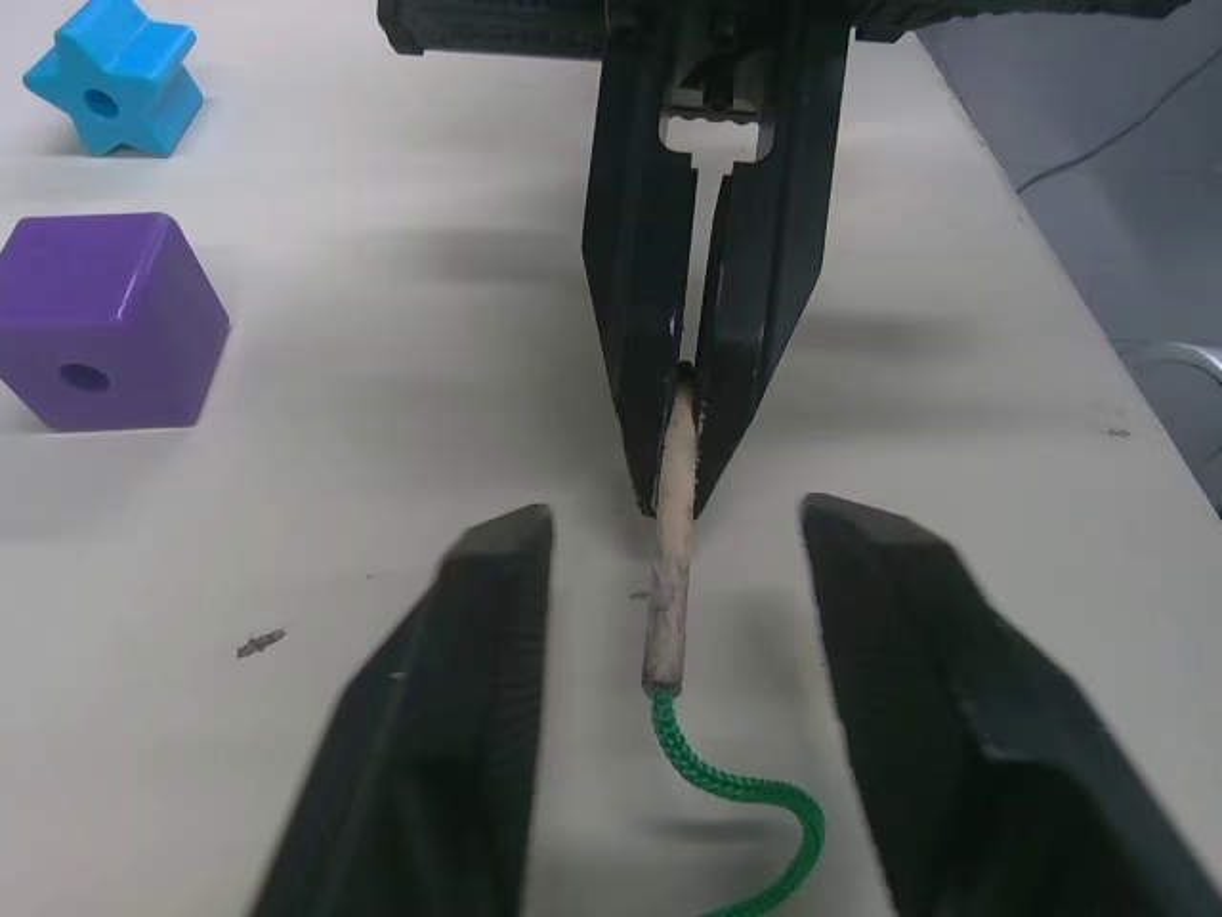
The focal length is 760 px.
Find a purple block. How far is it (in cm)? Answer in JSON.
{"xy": [111, 314], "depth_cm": 12.3}
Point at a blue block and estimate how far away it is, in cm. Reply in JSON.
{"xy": [111, 71], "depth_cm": 18.1}
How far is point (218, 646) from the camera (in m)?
0.12
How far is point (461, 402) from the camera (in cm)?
14.8
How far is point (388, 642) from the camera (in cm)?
7.0
